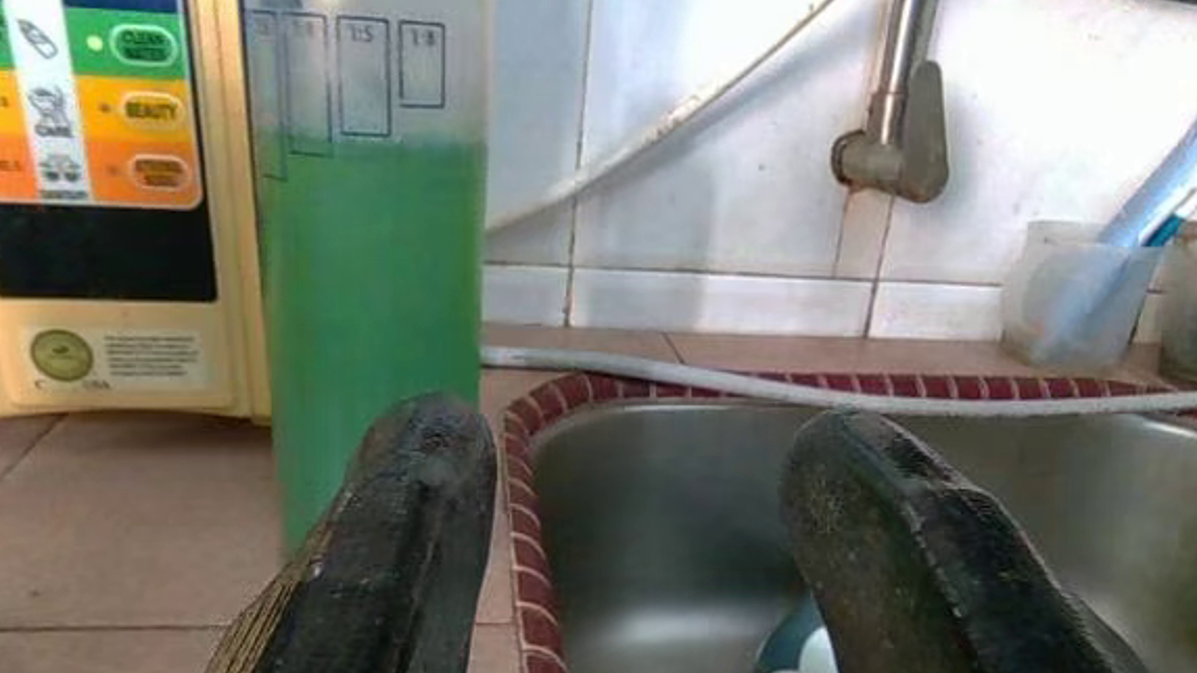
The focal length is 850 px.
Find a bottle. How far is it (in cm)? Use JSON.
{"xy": [364, 44], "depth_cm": 18.7}
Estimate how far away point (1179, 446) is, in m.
0.45
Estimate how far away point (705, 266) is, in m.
0.49
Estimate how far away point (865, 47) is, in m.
0.45
